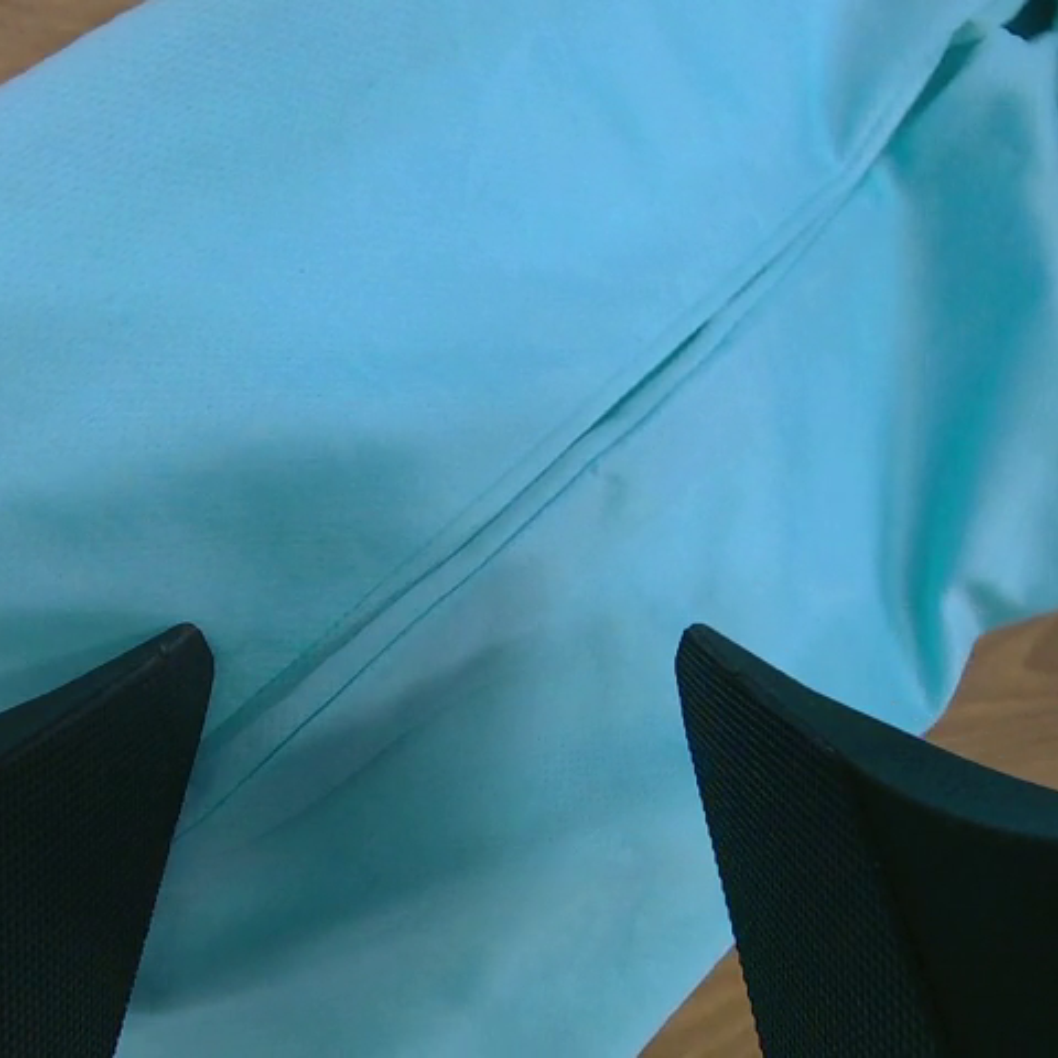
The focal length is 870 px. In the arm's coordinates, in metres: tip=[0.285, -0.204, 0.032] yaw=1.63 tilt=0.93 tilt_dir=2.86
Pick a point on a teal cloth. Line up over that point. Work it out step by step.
Teal cloth: pixel (450, 351)
Spot straight below the gripper: (411, 639)
Gap right in the picture: about 0.007 m
Gap up in the picture: about 0.054 m
Picture right, in the arm's axes = (cos(yaw), sin(yaw)) = (cos(1.63), sin(1.63)) = (-0.059, 0.998)
Picture up, in the arm's axes = (-sin(yaw), cos(yaw)) = (-0.998, -0.059)
Move = gap right * picture right + gap up * picture up = 0.007 * (-0.059, 0.998) + 0.054 * (-0.998, -0.059) = (-0.054, 0.004) m
New position = tip + move = (0.285, -0.204) + (-0.054, 0.004) = (0.231, -0.200) m
Distance to move = sqrt((-0.054)^2 + 0.004^2) = 0.054 m
Already lined up (within 0.02 m)? 0.054 >= 0.02, so no
